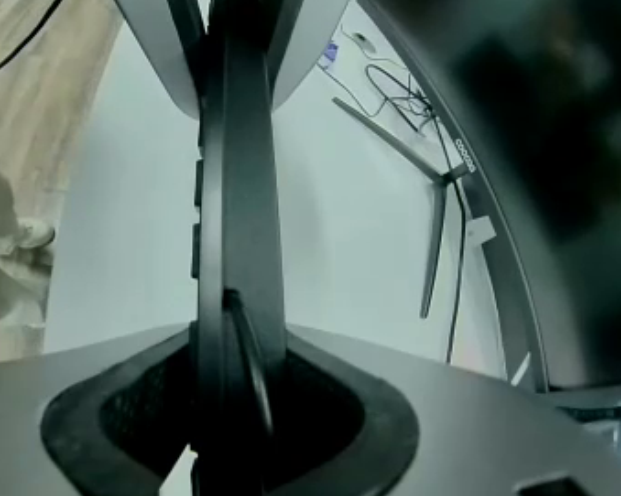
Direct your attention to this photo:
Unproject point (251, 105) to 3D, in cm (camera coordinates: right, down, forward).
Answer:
(-2.1, -5.6, 9.8)

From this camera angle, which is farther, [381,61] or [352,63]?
[381,61]

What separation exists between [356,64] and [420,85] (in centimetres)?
19.2

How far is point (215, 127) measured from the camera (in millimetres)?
92

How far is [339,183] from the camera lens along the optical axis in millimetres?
350

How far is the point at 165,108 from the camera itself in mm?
240

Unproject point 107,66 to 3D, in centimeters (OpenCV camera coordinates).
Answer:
(-22.1, -19.9, 20.9)

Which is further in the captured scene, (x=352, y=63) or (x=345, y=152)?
(x=352, y=63)

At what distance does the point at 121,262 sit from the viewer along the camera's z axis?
0.193 m

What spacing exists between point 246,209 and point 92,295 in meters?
0.175

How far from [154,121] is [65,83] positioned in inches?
46.90

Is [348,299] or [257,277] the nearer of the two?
[257,277]

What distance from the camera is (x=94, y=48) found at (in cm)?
85.2

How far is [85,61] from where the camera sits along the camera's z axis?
818 millimetres

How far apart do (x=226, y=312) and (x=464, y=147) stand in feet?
1.189

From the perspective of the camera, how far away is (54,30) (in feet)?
2.404

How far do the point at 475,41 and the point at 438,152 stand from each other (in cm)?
25.2

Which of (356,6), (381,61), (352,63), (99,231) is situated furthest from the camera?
(356,6)

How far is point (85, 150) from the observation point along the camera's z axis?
18.6 centimetres

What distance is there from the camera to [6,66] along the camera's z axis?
0.587 meters

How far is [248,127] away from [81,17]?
6.024 ft

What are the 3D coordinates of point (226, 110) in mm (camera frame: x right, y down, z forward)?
(-31, -53, 94)

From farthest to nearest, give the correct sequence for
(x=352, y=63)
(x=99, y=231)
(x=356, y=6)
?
(x=356, y=6) → (x=352, y=63) → (x=99, y=231)
